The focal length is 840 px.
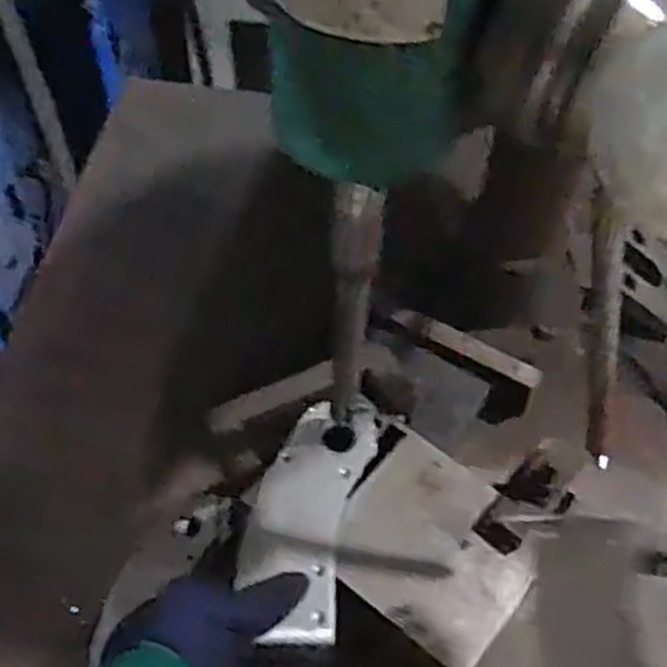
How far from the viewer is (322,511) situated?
538mm

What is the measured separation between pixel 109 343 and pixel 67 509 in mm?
172

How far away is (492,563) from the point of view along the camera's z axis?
0.527 meters

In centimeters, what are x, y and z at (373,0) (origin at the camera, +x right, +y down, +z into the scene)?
(1.3, -10.7, 27.7)

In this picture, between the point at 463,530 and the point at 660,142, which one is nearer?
the point at 660,142

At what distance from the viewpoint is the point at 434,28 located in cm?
28.6

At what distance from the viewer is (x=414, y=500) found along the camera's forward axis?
553 mm

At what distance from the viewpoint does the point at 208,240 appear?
88.1cm

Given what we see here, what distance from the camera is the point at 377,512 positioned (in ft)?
1.789

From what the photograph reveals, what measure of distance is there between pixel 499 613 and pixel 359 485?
0.400 feet

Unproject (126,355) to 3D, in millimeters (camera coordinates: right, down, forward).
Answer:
(-211, 24, 861)

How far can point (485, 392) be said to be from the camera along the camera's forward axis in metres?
0.660

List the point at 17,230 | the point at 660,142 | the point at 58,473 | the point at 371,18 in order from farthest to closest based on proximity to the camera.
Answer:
1. the point at 17,230
2. the point at 58,473
3. the point at 371,18
4. the point at 660,142

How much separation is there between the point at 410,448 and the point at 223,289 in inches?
14.67

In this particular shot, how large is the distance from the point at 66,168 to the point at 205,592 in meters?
0.688

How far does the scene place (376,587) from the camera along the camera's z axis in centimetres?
52.1

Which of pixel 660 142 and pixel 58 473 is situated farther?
pixel 58 473

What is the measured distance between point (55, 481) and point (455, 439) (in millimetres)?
426

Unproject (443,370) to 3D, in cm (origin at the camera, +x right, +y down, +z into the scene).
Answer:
(8.7, 2.9, 65.8)

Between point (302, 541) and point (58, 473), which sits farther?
point (58, 473)

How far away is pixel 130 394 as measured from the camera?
0.860 m

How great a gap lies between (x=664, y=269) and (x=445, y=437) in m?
0.340

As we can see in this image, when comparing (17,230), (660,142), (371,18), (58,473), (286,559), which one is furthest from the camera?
(17,230)
